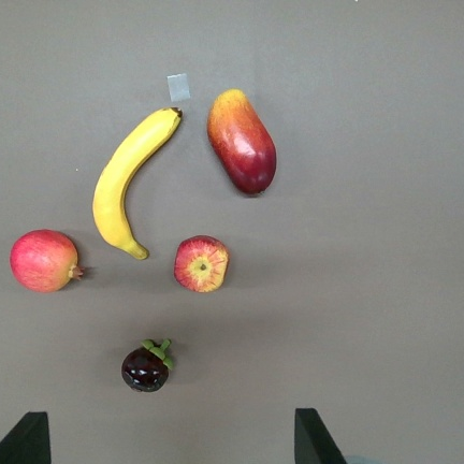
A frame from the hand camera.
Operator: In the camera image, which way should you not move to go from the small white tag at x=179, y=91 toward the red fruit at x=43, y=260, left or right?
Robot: right
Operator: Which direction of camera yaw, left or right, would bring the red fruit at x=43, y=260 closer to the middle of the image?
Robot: left
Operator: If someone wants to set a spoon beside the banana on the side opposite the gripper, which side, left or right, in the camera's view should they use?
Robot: left
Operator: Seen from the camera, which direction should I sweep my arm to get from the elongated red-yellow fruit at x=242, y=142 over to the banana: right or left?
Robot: left
